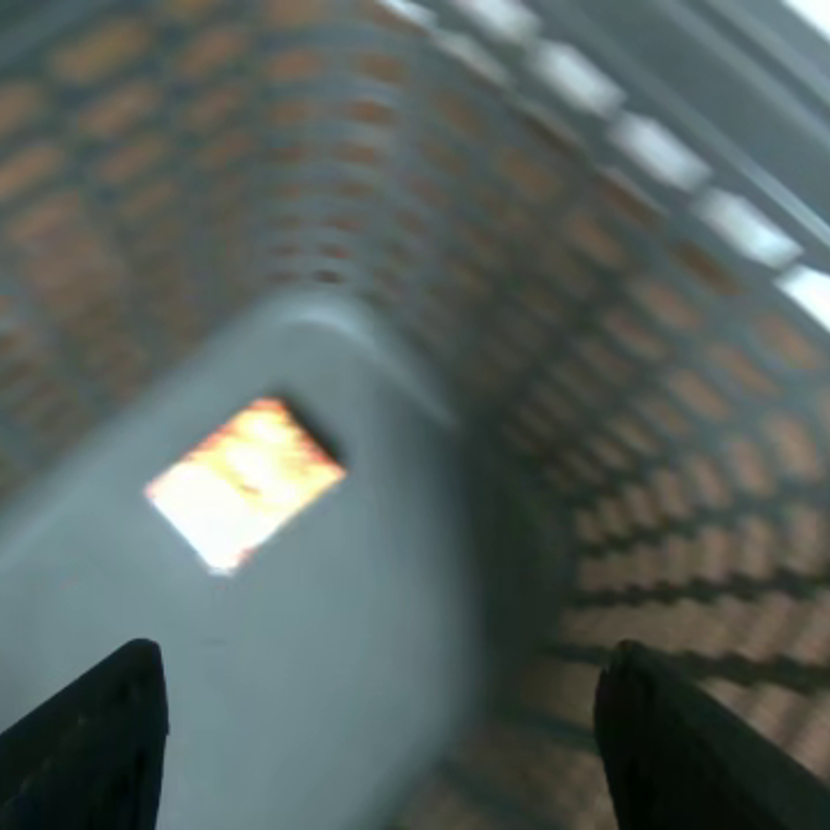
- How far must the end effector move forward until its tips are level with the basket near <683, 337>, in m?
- 0.186m in the pointing direction.
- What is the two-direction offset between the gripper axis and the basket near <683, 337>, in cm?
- It's 11.1cm to the right and 2.2cm down.
